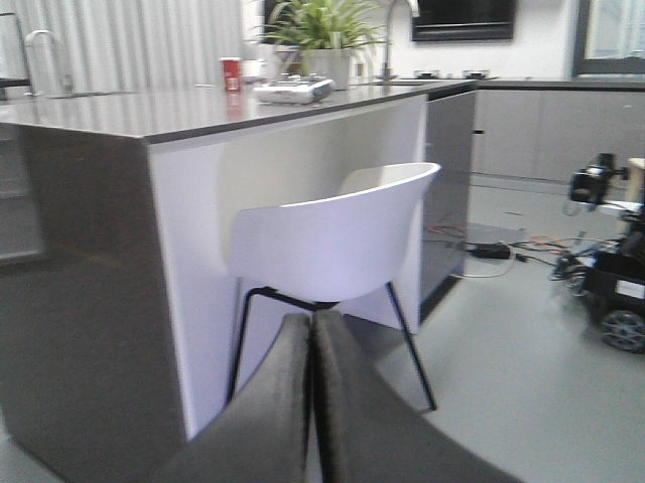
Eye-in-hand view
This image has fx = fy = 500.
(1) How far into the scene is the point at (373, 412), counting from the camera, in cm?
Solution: The depth is 7.5 cm.
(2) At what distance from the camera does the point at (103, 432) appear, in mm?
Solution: It's 1105 mm away.
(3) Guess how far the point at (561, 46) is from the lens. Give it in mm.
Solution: About 4229 mm from the camera.
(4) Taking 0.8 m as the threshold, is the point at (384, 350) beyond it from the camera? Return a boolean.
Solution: True
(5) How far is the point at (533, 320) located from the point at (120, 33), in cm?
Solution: About 378.4 cm, straight-line.
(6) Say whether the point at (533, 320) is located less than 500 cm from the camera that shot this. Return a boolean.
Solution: True
